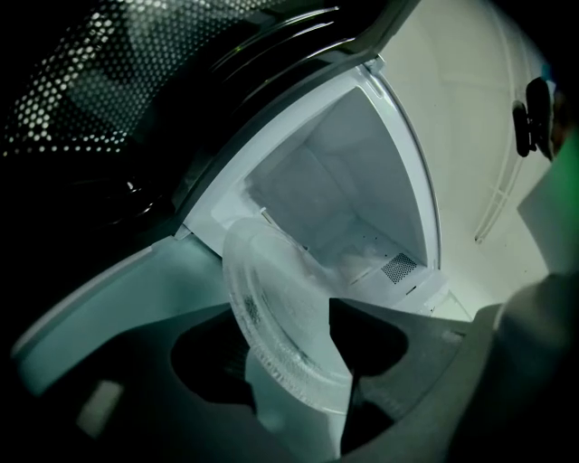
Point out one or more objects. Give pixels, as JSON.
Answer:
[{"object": "ribbed plate", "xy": [280, 307]}]

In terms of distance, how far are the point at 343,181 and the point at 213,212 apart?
311 millimetres

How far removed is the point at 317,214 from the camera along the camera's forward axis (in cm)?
39.9

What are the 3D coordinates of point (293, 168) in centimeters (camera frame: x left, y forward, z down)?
(-0.6, 33.8, -16.7)

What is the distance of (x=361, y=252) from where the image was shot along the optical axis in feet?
0.994

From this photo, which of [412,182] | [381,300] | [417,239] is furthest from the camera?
[381,300]

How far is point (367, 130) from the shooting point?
0.114 m

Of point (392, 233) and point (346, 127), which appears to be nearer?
point (346, 127)

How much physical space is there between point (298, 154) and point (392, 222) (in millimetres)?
267

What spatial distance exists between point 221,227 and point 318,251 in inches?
13.45

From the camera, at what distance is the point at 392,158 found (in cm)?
11.5

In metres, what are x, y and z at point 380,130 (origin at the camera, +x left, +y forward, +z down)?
(-0.085, 0.099, -0.098)

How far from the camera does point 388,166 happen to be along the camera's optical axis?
0.428 ft

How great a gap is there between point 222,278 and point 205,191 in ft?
0.292

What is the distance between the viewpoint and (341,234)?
0.400 meters

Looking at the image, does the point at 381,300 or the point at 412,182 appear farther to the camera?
the point at 381,300

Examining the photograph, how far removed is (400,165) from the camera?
0.111 metres

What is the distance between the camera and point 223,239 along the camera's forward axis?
0.403 ft
